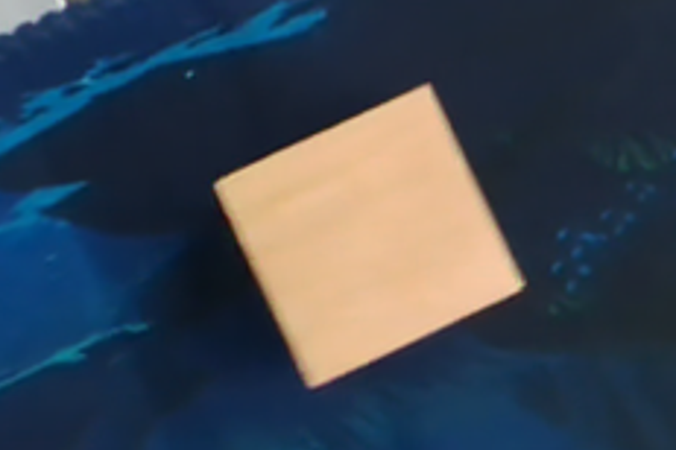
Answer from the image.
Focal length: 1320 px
The depth of the block at pixel column 358, row 214 is thirty-four centimetres.
In reality, the block at pixel column 358, row 214 is six centimetres wide.
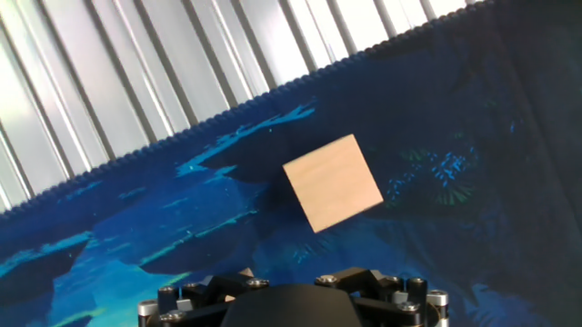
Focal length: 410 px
The depth of the block at pixel column 332, row 181 is thirty-two centimetres.
